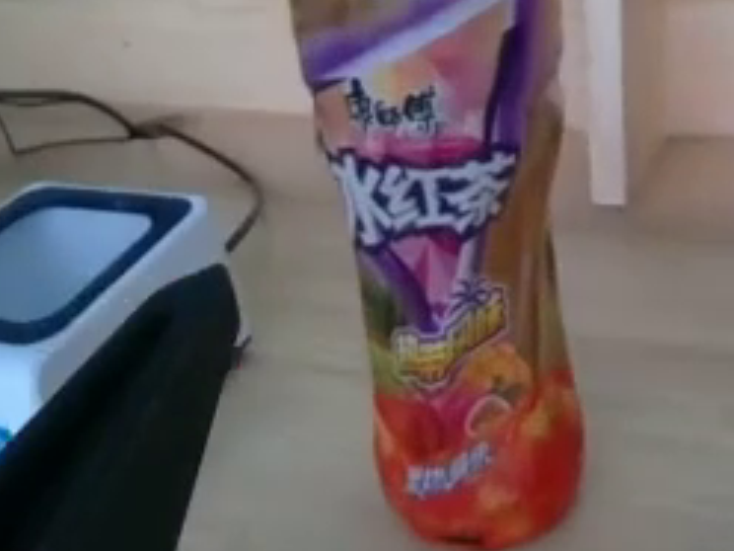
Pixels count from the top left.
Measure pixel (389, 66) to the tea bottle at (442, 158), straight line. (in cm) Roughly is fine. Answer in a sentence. The distance separating pixel (389, 66) and the tea bottle at (442, 158) is roughly 2 centimeters.
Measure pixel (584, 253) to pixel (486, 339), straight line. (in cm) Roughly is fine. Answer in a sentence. The distance separating pixel (584, 253) and pixel (486, 339) is roughly 21 centimeters.
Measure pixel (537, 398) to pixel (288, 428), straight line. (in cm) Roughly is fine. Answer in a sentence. The distance separating pixel (537, 398) and pixel (288, 428) is roughly 12 centimeters.
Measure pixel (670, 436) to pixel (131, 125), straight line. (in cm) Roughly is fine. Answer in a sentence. The distance separating pixel (670, 436) and pixel (131, 125) is roughly 49 centimeters.
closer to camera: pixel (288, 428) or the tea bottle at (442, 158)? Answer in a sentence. Pixel (288, 428) and the tea bottle at (442, 158) differ in depth, and the closer of them is the tea bottle at (442, 158).
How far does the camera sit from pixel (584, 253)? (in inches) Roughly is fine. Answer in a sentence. Pixel (584, 253) appears at a camera distance of 18 inches.
